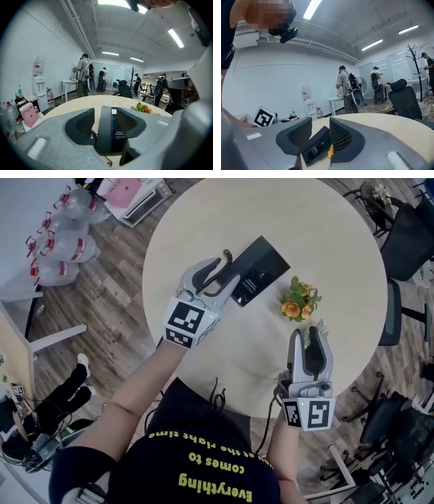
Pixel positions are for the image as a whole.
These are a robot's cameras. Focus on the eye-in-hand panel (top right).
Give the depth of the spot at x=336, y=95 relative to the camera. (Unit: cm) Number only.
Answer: 274.5
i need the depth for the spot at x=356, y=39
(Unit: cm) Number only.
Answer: 305.5
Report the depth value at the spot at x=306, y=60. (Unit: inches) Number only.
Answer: 85.5
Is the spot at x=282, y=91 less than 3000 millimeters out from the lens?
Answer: yes
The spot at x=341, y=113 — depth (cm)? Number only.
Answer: 240.3
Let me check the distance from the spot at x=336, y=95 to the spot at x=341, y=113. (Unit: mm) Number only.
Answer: 814
